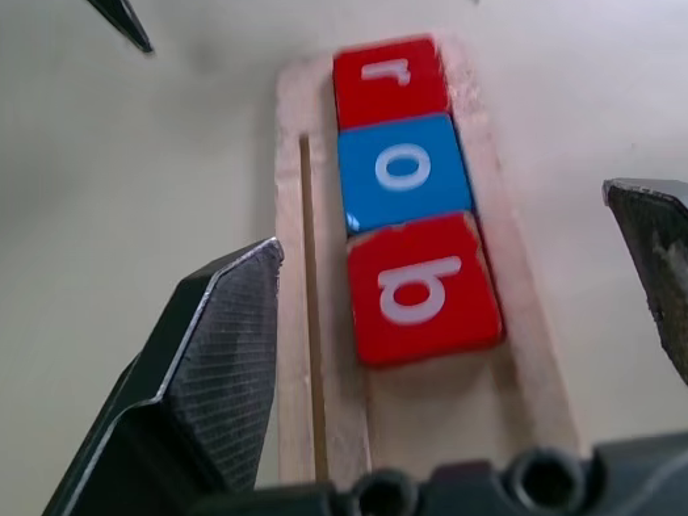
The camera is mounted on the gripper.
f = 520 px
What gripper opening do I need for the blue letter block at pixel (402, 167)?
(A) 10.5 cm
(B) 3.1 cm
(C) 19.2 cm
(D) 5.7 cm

B

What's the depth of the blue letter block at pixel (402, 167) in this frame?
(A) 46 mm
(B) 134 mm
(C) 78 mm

B

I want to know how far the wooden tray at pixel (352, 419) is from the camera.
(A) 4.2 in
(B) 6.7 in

A

